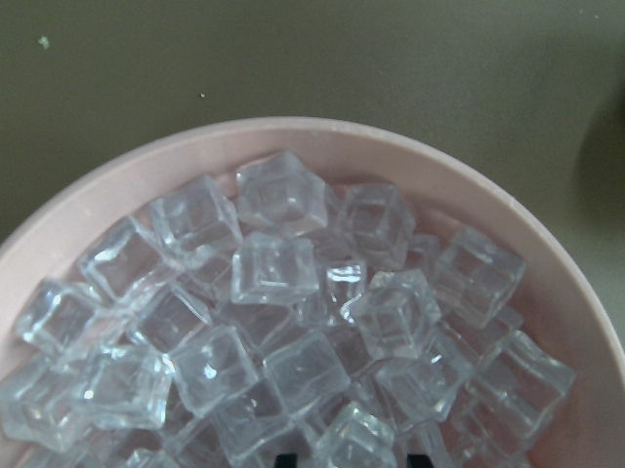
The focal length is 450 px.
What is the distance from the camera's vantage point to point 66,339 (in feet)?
0.48

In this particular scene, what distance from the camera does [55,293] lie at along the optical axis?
145 millimetres

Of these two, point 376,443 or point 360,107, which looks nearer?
point 376,443

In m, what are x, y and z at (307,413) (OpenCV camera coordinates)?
(-0.002, 0.064, 0.160)

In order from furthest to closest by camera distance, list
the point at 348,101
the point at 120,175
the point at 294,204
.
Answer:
the point at 348,101
the point at 294,204
the point at 120,175

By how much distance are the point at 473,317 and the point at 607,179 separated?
0.14 meters

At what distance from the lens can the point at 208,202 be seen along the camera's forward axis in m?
0.15

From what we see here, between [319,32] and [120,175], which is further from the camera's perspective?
[319,32]

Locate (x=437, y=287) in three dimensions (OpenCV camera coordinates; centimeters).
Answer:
(4.4, 2.0, 16.2)

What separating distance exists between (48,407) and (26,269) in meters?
0.05

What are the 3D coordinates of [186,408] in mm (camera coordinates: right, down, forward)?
(-44, 61, 155)

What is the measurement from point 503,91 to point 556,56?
0.124 ft

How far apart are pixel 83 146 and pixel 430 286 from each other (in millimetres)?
181

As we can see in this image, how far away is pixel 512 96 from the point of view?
9.61 inches

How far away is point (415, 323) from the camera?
15.9 cm

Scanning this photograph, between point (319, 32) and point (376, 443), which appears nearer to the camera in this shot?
point (376, 443)

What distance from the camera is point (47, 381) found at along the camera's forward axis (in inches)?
5.69

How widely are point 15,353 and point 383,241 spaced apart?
12.5cm

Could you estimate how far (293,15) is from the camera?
241 mm

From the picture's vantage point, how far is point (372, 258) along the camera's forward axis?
163 millimetres

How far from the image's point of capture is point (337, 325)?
0.536ft

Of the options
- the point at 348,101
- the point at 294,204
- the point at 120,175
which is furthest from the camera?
the point at 348,101

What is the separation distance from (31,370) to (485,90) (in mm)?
241
